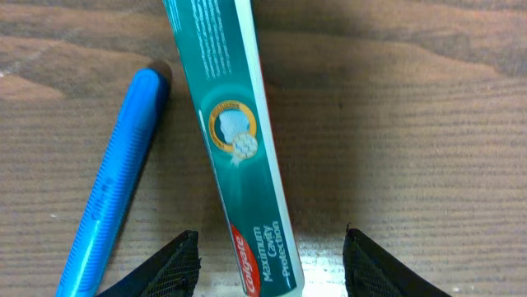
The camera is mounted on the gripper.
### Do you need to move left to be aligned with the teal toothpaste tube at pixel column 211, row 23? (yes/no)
yes

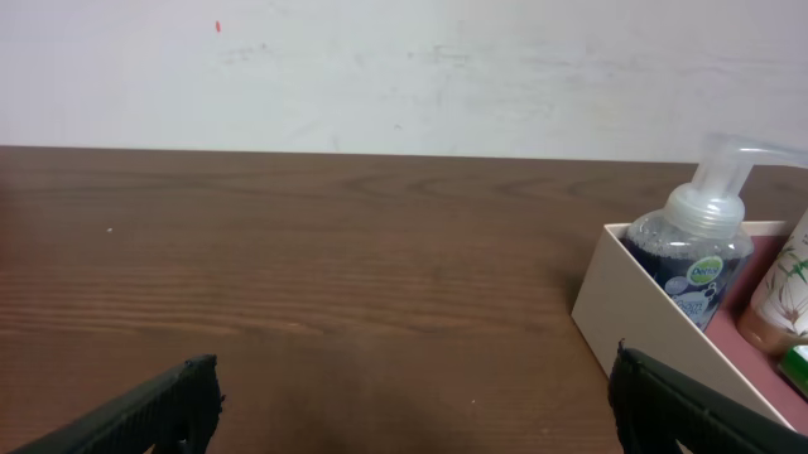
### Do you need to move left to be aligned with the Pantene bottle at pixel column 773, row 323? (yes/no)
no

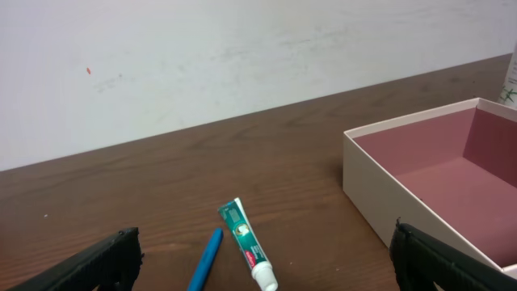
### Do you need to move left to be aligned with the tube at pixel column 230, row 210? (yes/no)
yes

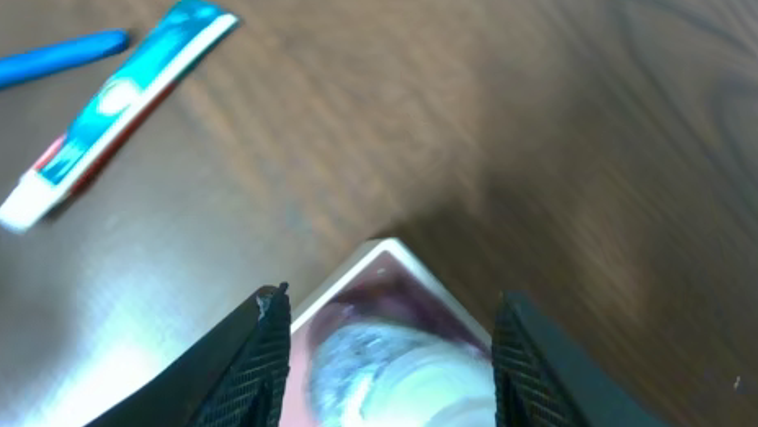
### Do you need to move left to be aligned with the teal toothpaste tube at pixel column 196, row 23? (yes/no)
yes

